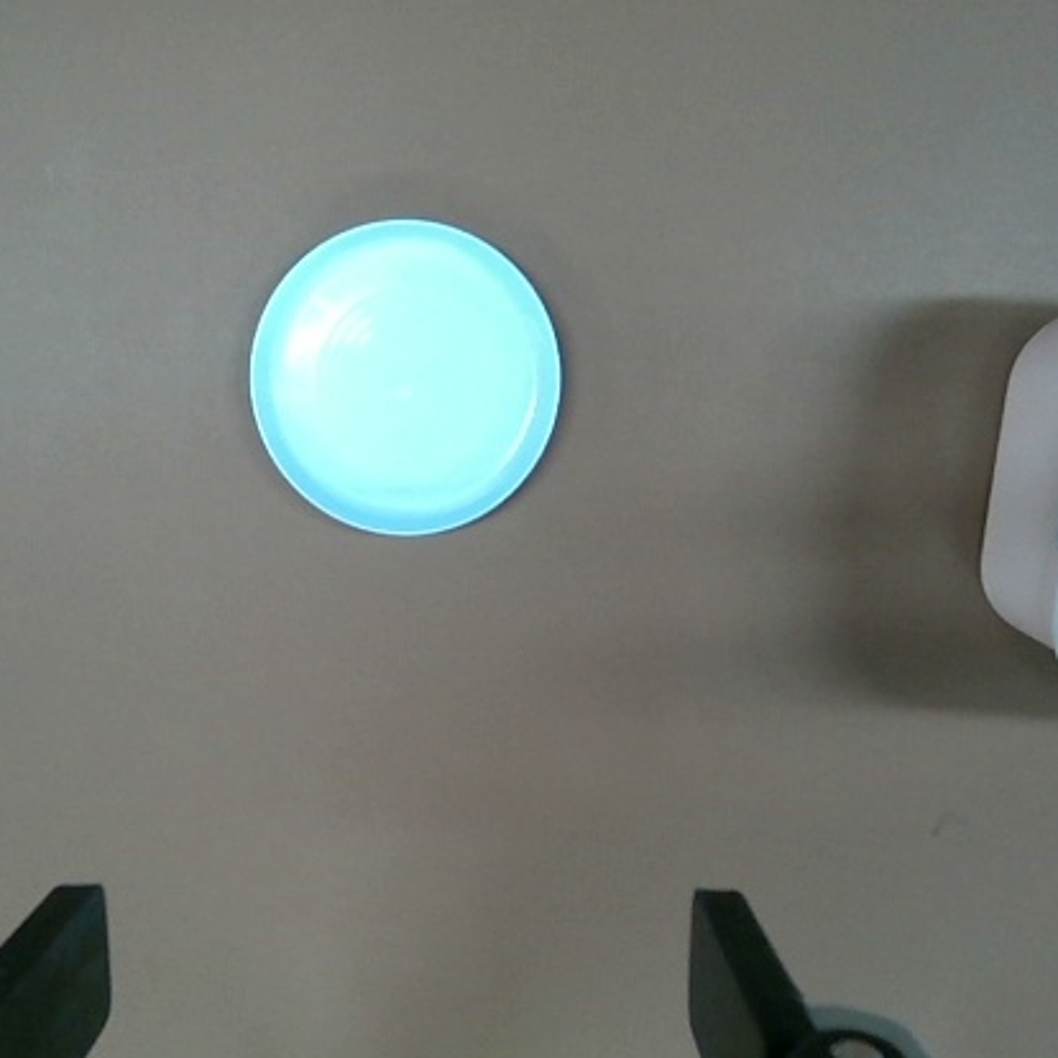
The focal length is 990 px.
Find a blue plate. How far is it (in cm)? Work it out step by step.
Location: (405, 382)
Edge pixels: (405, 221), (405, 535)
Span in the image = 535 - 221 = 314 px
True span ≈ 18.6 cm
Distance = focal length * true span / span in the image = 990 * 18.6 / 314 = 58.6 cm
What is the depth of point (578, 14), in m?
0.57
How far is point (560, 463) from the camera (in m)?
0.62
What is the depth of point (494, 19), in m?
0.57
